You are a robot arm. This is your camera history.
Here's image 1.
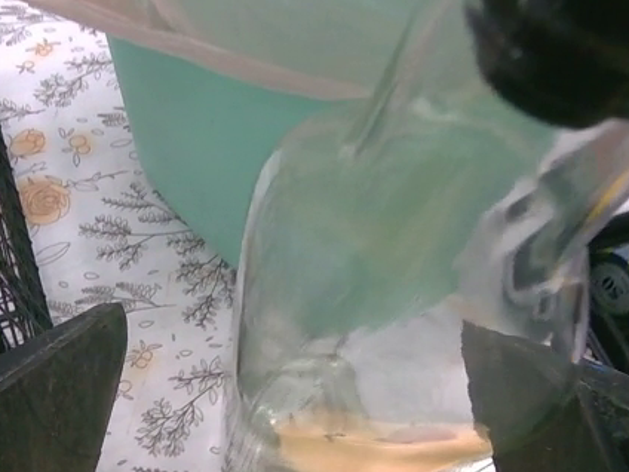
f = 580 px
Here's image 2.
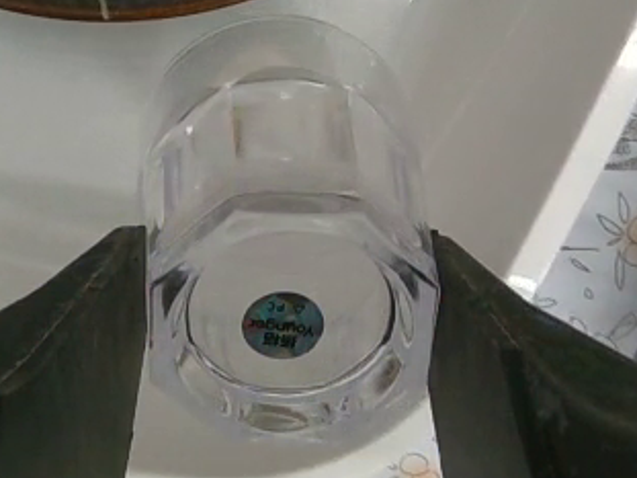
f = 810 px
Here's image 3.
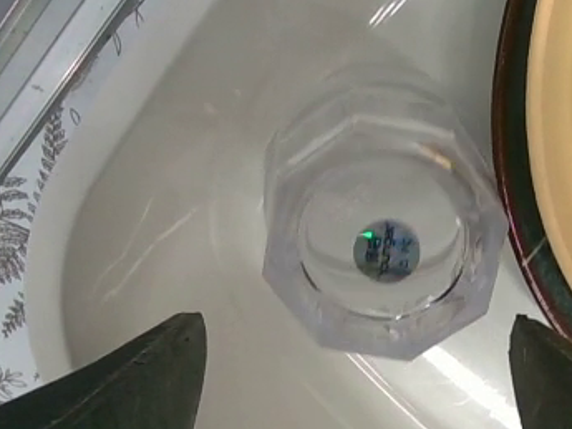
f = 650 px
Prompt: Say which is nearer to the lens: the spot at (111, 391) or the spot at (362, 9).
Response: The spot at (111, 391)

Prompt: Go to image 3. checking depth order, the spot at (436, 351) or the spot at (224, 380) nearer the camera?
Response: The spot at (224, 380)

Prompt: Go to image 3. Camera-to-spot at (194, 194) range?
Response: Around 17.9 centimetres

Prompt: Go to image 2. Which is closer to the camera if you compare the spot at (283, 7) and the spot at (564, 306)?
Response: The spot at (283, 7)

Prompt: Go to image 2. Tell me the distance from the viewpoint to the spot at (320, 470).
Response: Around 17.8 centimetres

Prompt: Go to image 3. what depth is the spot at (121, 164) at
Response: Around 12.8 centimetres

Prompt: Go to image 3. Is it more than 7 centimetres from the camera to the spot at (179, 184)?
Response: Yes

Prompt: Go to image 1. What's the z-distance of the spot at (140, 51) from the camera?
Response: Around 19.1 centimetres

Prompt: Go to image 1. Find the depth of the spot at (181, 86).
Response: Around 18.3 centimetres

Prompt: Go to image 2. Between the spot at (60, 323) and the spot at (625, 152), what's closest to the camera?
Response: The spot at (60, 323)

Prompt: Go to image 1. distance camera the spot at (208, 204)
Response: Around 23.6 centimetres

